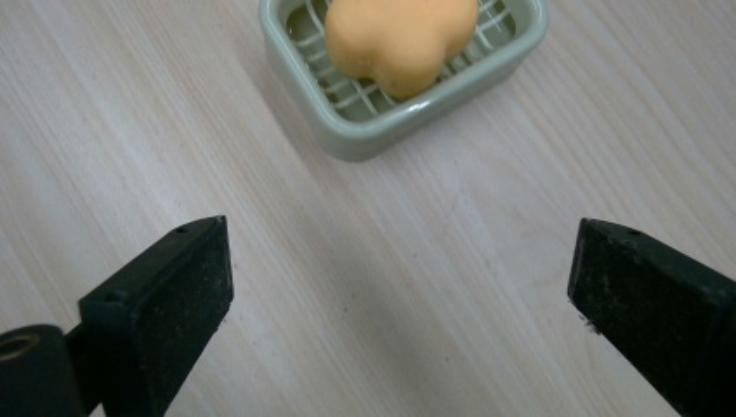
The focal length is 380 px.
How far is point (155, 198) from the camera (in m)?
0.180
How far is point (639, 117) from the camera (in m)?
0.211
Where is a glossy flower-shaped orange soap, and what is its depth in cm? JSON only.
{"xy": [394, 39], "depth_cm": 14.7}
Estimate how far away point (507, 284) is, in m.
0.192
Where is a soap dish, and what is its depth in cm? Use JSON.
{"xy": [348, 101], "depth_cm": 17.8}
